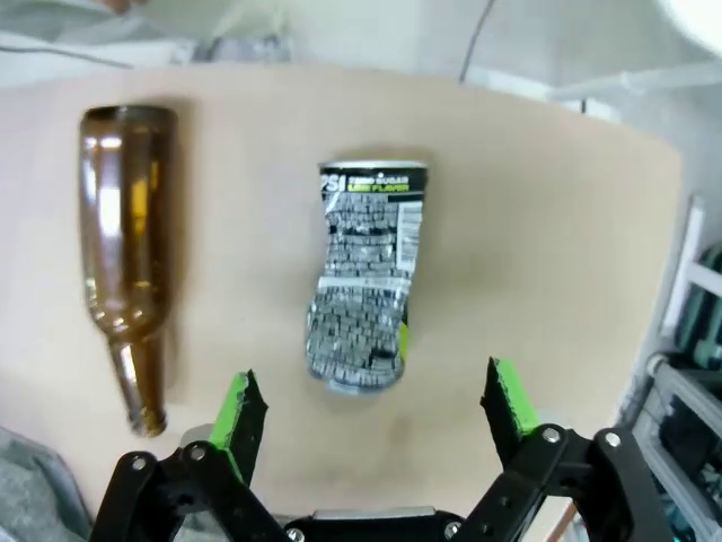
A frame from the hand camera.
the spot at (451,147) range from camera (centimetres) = 20.6
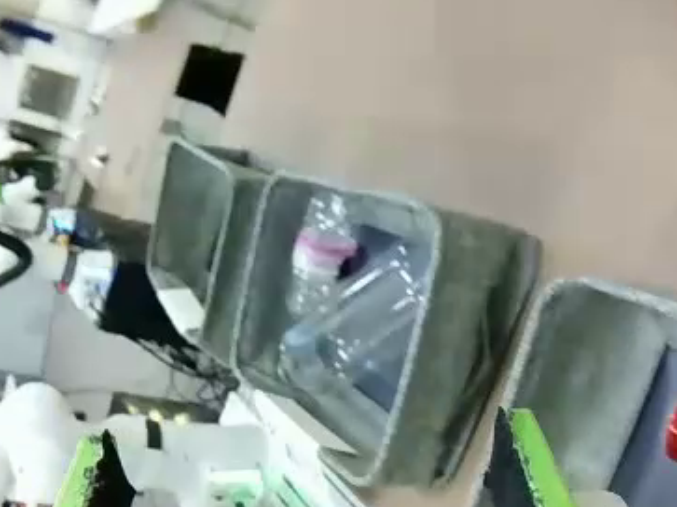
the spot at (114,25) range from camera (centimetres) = 223.6
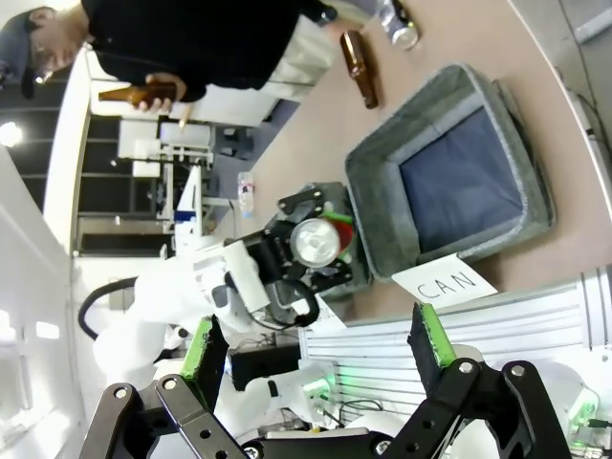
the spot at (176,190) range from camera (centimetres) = 587.1
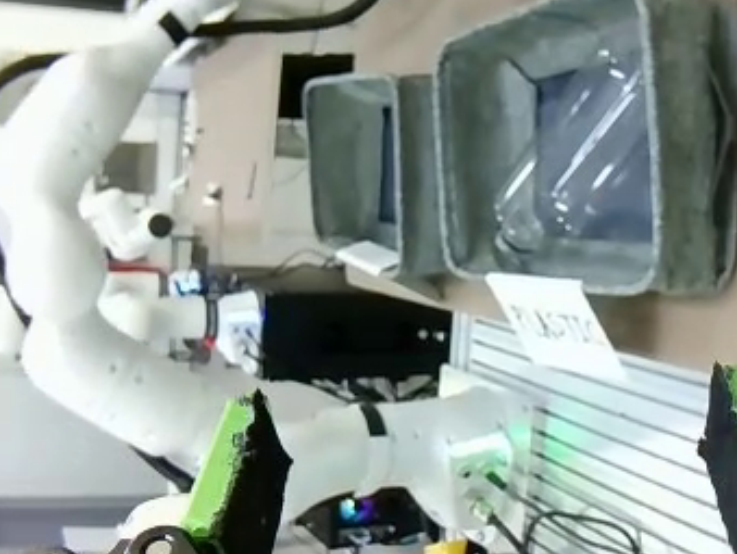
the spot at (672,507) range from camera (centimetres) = 76.7
